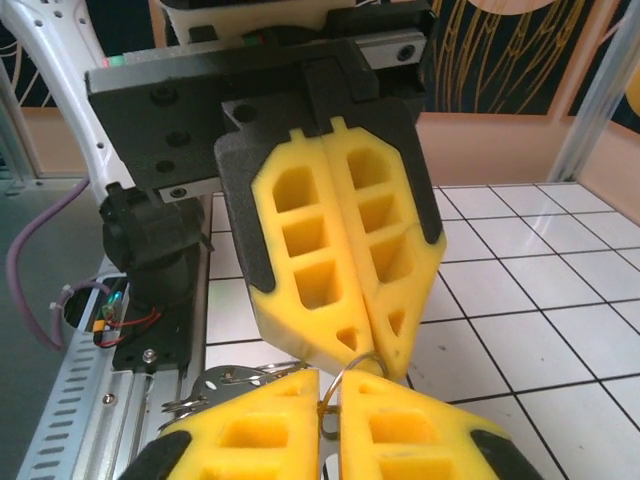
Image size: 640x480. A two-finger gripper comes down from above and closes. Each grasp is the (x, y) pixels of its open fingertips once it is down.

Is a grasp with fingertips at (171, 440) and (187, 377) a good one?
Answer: Yes

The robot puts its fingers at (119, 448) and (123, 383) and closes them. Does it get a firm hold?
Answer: No

